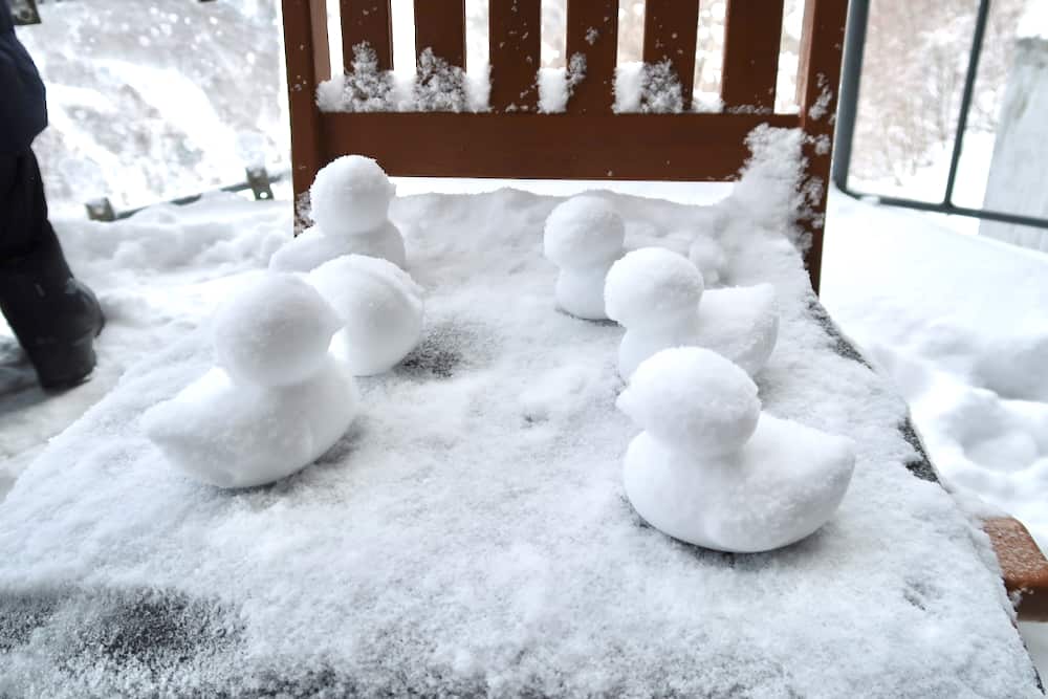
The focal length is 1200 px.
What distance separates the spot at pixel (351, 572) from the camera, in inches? It's about 19.3in away.
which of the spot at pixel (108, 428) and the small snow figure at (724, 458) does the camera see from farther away Probably the spot at pixel (108, 428).
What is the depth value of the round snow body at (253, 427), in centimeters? The round snow body at (253, 427) sits about 53.9cm away.
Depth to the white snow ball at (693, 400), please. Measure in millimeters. It's 482mm away.
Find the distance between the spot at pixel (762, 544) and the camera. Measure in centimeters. About 49.0cm.
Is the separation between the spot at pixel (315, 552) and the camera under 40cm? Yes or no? No.
